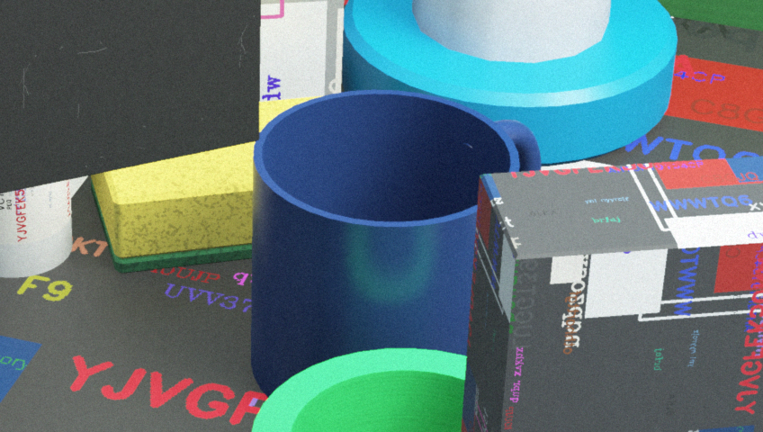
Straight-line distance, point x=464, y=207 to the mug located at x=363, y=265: 8.7 cm.
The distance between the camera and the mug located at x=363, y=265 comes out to 74.8 cm.
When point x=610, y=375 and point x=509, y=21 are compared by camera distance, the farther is point x=509, y=21.
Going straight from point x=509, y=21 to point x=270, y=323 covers 21.2 cm.
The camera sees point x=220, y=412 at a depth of 79.5 cm.
